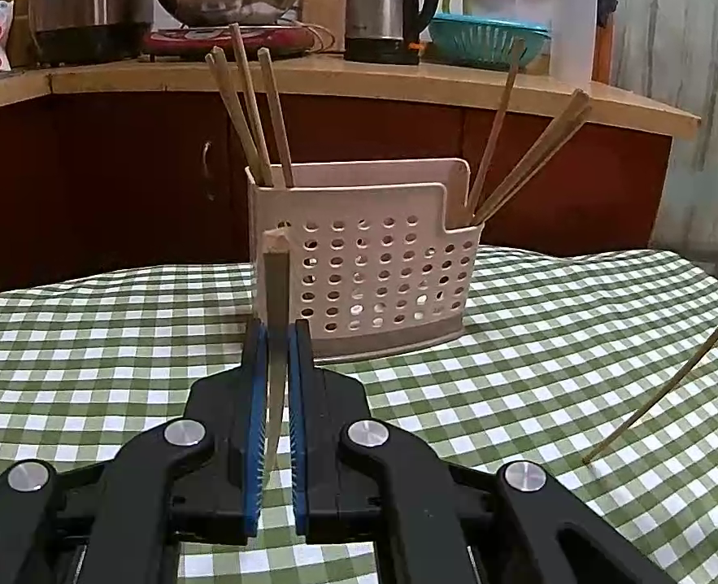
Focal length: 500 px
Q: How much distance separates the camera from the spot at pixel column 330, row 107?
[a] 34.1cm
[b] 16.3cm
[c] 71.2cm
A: c
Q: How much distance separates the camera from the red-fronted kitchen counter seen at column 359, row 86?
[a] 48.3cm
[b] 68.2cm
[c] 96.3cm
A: b
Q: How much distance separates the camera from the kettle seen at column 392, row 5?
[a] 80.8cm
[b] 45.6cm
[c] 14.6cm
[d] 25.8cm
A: a
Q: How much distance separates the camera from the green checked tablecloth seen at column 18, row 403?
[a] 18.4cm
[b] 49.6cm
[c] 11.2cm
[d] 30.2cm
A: d
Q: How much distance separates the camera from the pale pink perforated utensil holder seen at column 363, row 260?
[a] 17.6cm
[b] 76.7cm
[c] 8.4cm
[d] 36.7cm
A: d
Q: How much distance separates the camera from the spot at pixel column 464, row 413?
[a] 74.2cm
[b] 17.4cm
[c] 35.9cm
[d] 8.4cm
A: c
